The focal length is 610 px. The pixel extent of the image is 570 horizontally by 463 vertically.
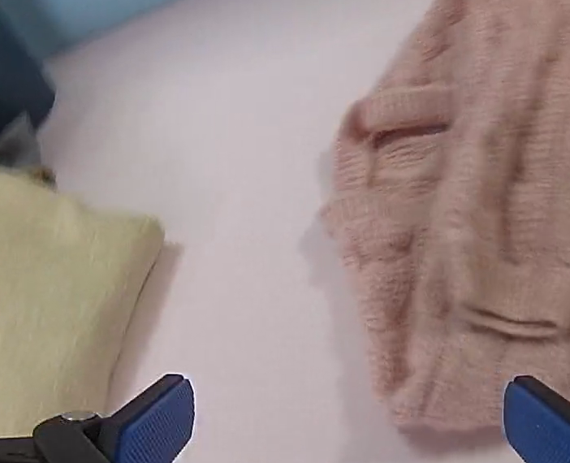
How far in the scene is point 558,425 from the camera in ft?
0.336

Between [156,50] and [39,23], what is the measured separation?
0.292 feet

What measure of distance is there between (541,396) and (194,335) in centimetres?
17.3

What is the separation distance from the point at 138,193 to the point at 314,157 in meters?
0.095

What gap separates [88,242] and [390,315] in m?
0.141

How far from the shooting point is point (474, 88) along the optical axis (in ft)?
0.752

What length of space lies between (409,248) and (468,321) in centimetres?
4.2

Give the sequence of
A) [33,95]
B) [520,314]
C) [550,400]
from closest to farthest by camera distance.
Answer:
1. [550,400]
2. [520,314]
3. [33,95]

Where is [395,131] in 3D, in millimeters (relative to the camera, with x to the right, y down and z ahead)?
(48, -44, 263)

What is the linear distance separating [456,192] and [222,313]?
11.6 cm

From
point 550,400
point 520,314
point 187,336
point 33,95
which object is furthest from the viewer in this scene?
point 33,95

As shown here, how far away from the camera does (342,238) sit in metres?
0.245

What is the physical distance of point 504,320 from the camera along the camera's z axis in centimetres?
19.0

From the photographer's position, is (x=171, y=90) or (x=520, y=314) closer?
(x=520, y=314)

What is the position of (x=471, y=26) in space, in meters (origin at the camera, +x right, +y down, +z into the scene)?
(0.082, -0.093, 0.253)

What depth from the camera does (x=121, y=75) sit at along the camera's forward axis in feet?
1.246

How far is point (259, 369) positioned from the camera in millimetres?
242

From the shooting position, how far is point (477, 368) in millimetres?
189

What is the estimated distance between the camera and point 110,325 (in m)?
0.257

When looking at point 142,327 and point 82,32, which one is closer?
point 142,327

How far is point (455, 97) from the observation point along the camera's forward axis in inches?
9.59

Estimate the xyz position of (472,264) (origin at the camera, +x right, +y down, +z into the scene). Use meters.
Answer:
(0.062, 0.011, 0.192)

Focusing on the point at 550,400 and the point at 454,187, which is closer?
the point at 550,400
